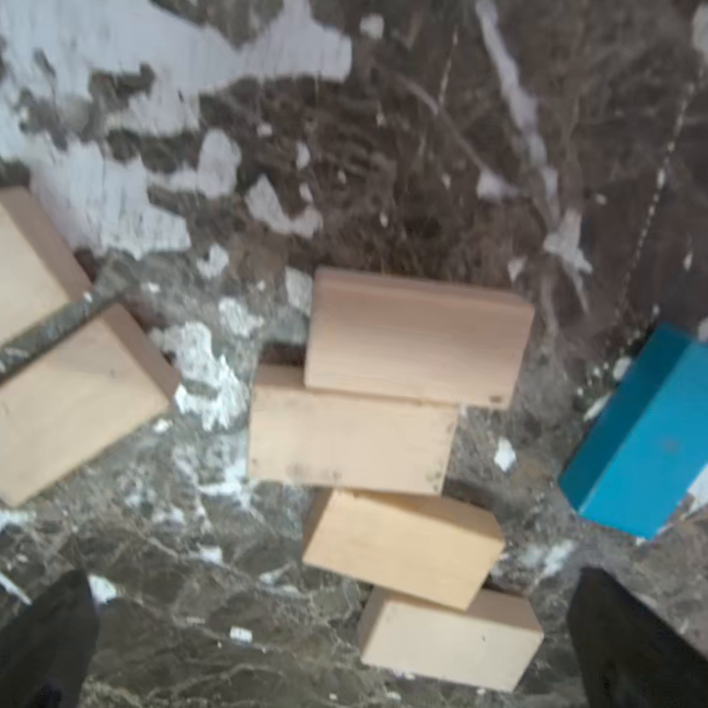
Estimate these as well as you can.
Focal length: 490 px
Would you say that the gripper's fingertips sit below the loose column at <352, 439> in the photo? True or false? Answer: true
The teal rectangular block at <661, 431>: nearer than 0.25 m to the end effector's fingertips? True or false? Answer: true
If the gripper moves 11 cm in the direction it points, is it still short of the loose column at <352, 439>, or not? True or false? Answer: false
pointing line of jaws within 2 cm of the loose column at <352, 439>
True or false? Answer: true
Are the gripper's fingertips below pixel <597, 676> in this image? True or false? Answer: false
